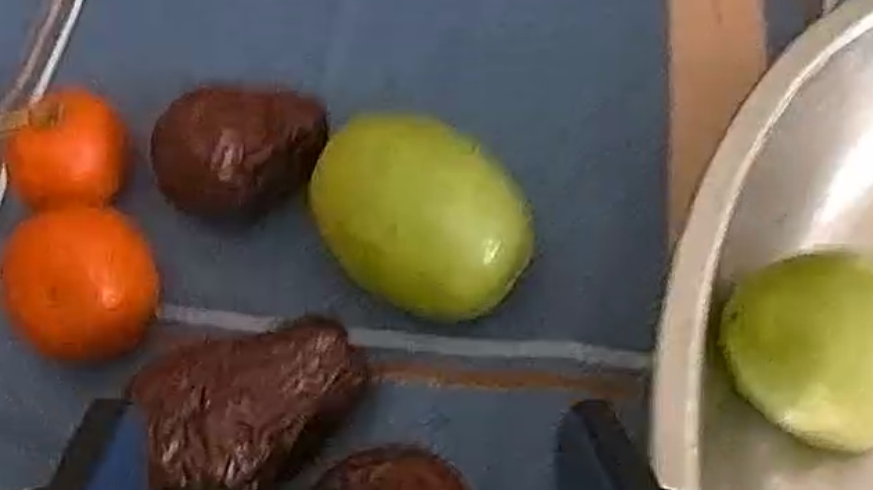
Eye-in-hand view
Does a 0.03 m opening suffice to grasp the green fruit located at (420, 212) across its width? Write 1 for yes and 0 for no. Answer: 0
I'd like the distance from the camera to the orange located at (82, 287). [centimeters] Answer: 18.7 cm
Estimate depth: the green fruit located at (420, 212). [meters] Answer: 0.171 m
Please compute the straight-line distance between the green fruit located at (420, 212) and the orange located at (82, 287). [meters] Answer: 0.079 m
